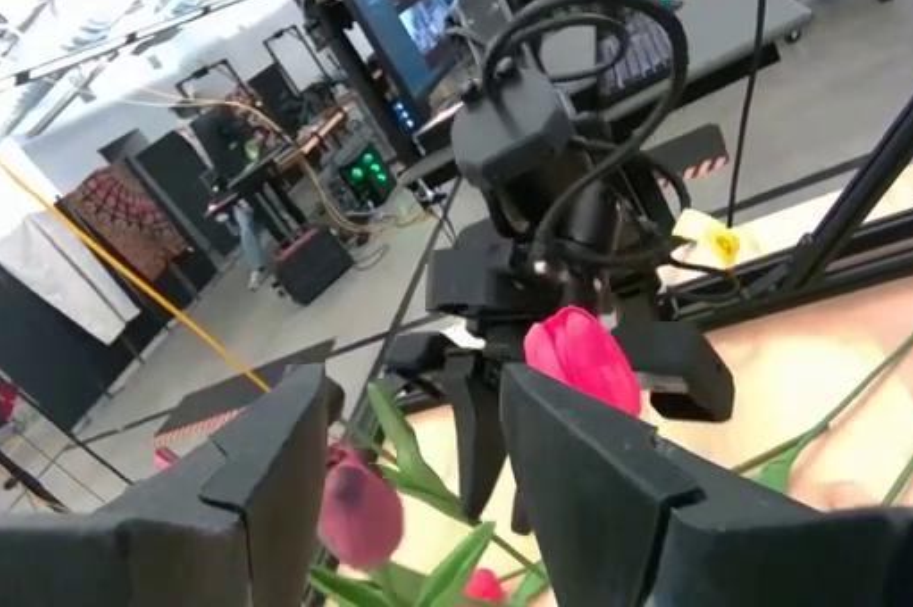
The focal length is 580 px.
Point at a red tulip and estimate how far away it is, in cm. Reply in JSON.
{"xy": [361, 509], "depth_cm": 20.9}
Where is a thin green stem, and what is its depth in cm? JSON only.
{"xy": [901, 482], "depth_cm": 39.2}
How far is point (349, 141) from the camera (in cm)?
546.0
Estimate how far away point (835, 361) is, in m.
0.494
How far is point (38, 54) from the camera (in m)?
4.663
